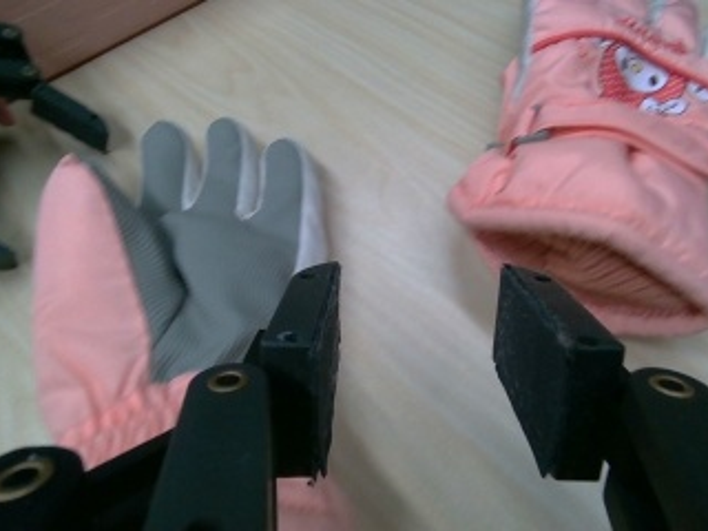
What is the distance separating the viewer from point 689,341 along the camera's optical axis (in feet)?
0.542

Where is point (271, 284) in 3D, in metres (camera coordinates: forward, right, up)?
(0.172, -0.029, -0.007)

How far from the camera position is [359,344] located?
18.7cm

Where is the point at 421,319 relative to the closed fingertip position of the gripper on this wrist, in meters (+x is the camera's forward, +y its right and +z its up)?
(0.076, 0.014, -0.015)

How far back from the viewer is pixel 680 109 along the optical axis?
0.177 m

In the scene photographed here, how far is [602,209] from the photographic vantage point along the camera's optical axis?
0.140 metres

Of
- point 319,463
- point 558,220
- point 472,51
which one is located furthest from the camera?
point 472,51

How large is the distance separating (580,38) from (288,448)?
0.631ft

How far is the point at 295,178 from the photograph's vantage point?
8.23 inches

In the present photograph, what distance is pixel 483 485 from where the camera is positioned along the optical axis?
15.3cm

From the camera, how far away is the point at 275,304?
167 millimetres

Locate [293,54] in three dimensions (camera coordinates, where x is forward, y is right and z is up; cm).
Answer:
(30.2, -3.8, 13.2)

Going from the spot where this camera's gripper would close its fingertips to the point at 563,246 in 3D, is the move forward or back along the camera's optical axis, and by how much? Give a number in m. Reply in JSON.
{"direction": "forward", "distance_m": 0.044}

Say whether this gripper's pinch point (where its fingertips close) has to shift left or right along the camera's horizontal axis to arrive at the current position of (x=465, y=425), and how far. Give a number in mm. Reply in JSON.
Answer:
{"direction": "right", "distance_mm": 26}

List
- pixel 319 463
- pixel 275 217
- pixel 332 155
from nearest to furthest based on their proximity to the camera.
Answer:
pixel 319 463, pixel 275 217, pixel 332 155

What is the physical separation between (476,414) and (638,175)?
9.5 cm

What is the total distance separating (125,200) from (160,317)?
0.170 feet

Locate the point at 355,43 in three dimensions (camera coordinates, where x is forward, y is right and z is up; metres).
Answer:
(0.297, 0.001, 0.138)

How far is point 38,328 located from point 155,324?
0.038 m

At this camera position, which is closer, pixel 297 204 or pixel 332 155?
pixel 297 204

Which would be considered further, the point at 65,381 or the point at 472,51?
the point at 472,51

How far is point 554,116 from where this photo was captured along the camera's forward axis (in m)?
0.169

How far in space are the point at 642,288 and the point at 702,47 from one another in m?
0.125

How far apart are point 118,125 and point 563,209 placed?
10.42 inches

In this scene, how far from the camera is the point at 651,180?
150 mm

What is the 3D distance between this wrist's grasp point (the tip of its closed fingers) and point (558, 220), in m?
0.062
